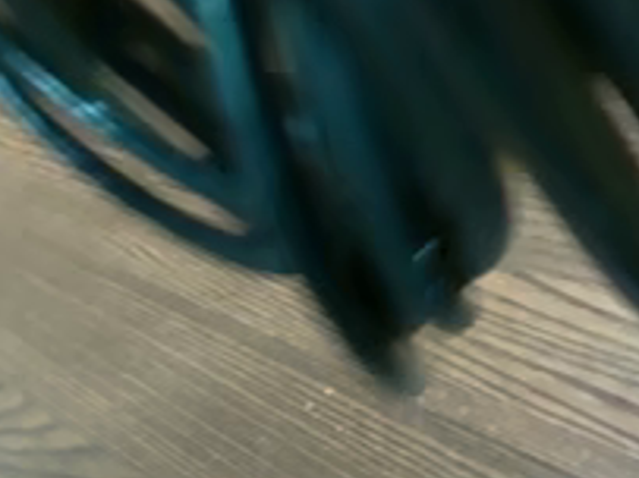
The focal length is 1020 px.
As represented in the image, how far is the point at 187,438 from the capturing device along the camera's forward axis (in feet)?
1.62

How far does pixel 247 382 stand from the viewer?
497mm

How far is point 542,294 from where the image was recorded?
1.480 ft

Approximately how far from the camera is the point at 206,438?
49.0cm

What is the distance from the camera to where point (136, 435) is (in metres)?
0.51

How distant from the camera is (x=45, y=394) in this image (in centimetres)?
55.7

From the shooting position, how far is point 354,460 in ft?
1.47

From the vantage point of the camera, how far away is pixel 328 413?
1.534 feet
